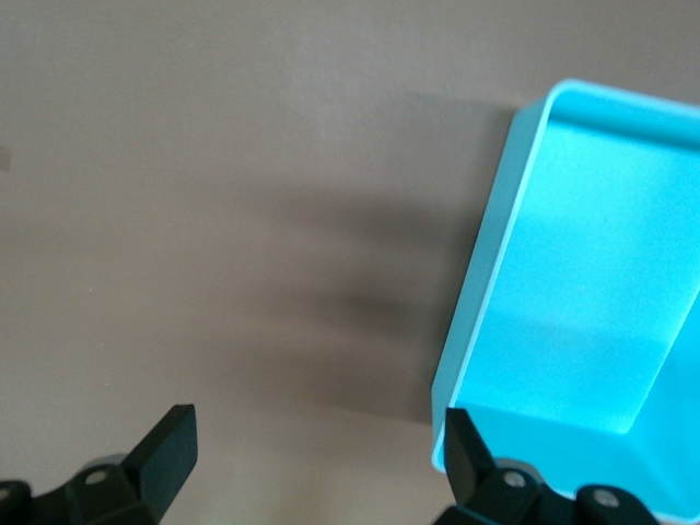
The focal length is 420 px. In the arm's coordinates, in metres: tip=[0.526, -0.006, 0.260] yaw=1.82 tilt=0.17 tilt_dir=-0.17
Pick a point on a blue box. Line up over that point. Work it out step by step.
Blue box: at (570, 361)
Going straight down, the gripper lands at: (357, 253)
Gap right in the picture ≈ 0.221 m
Gap up in the picture ≈ -0.114 m
Picture right, in the arm's axes = (cos(yaw), sin(yaw)) = (cos(1.82), sin(1.82)) = (-0.247, 0.969)
Picture up, in the arm's axes = (-sin(yaw), cos(yaw)) = (-0.969, -0.247)
Move = gap right · picture right + gap up · picture up = 0.221 · (-0.247, 0.969) + (-0.114) · (-0.969, -0.247) = (0.056, 0.242) m
New position = tip + move = (0.526, -0.006) + (0.056, 0.242) = (0.582, 0.236) m
Distance to move = √(0.056² + 0.242²) = 0.248 m
Lined up already (within 0.02 m)? 0.248 ≥ 0.02, so no
